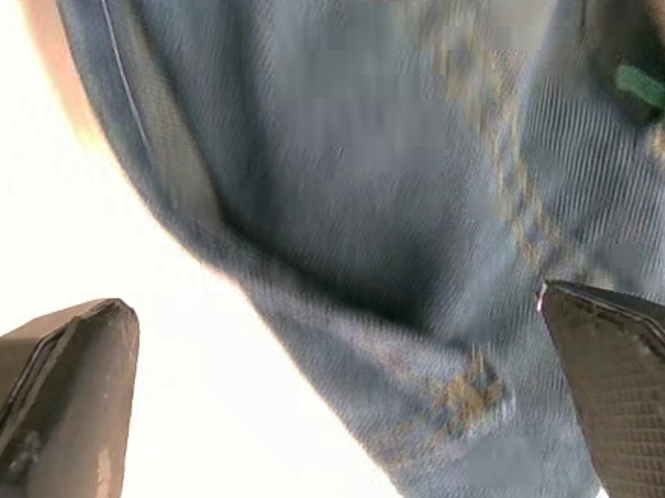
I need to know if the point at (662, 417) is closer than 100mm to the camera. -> Yep.
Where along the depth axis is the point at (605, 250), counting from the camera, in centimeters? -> 12.8
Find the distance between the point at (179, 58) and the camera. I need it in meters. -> 0.106
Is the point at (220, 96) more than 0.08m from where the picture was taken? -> Yep.
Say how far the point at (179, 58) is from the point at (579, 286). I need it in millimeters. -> 78
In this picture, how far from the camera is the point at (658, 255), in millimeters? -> 131
